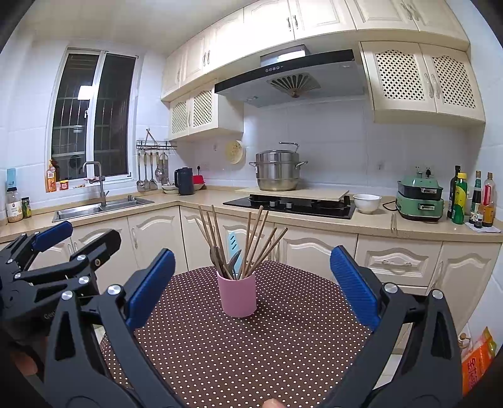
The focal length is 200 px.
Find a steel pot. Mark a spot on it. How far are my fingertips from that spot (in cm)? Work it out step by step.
Where the fingertips would meet: at (253, 247), depth ~ 12.9 cm
Steel pot: at (276, 167), depth ~ 113.8 cm
Ahead = object depth - fingertip depth = 113.8 - 12.9 = 100.9 cm
Right of the fingertips ~ 14.5 cm
Down from the fingertips ~ -19.2 cm
Total distance = sqrt(ahead**2 + right**2 + down**2) = sqrt(100.9**2 + 14.5**2 + (-19.2)**2) = 103.7 cm
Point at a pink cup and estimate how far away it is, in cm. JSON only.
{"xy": [238, 295], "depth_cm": 36.0}
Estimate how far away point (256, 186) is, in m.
1.680
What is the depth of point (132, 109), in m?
1.544
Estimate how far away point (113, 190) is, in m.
1.480
